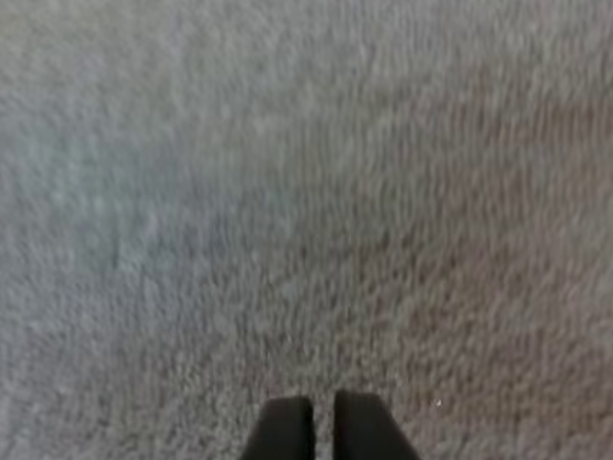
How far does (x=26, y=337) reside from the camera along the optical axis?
201mm

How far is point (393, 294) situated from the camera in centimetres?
19.5

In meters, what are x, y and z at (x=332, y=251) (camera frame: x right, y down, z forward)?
(0.006, 0.005, 0.199)

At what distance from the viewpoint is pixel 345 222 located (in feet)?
0.66

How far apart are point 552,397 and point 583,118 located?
0.06m

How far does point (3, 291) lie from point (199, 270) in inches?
1.86

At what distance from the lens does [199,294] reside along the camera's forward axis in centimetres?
20.0

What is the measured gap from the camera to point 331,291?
0.647 feet

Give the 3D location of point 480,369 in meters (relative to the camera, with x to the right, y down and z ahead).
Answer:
(0.037, 0.030, 0.190)

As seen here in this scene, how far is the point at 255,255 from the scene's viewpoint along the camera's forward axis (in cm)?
20.1

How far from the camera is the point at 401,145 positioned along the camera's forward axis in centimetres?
20.3

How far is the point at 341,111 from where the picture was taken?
0.679 ft

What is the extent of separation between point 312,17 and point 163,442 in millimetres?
106

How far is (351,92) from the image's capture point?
208 mm

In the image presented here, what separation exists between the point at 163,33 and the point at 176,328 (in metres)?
0.07

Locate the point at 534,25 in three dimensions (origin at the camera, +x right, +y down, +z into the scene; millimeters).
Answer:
(53, -48, 207)

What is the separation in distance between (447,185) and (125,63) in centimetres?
8.4

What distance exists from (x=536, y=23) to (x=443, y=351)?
0.08 metres
